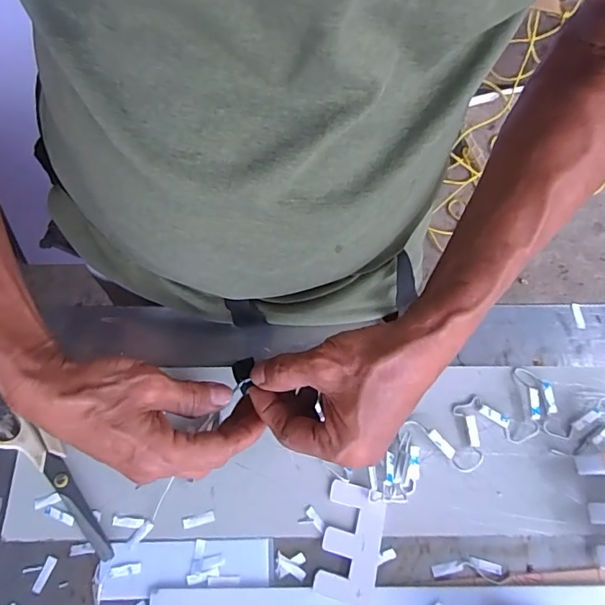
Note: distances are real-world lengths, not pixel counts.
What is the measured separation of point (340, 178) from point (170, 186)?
94mm

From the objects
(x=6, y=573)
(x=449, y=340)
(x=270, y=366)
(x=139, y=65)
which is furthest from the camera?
(x=6, y=573)

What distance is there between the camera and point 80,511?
39.1 cm

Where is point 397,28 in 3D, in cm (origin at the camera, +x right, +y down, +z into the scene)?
(4.3, -12.4, 21.6)

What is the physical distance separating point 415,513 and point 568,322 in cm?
23.8

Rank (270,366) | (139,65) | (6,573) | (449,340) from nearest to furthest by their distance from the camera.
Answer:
(139,65), (449,340), (270,366), (6,573)

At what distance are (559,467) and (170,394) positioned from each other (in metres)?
0.340

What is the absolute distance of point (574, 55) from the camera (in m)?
0.307

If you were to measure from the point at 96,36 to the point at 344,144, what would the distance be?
0.143 m

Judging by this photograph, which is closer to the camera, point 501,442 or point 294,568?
point 294,568

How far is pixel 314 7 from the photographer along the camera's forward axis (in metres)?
0.185

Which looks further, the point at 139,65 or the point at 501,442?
the point at 501,442

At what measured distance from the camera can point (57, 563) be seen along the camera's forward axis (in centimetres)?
38.5

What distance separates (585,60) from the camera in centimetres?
29.8

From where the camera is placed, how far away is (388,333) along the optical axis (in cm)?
30.1

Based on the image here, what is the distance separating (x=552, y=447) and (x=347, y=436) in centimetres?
24.5

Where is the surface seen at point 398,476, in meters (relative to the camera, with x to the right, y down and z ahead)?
(0.078, 0.141, 0.407)

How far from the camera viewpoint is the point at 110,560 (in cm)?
38.4

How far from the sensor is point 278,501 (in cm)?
40.8

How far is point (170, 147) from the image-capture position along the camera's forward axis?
0.822 ft

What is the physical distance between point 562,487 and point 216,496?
0.956ft

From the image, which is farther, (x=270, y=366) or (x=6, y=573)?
(x=6, y=573)

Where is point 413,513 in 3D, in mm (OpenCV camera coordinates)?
(90, 173, 414)
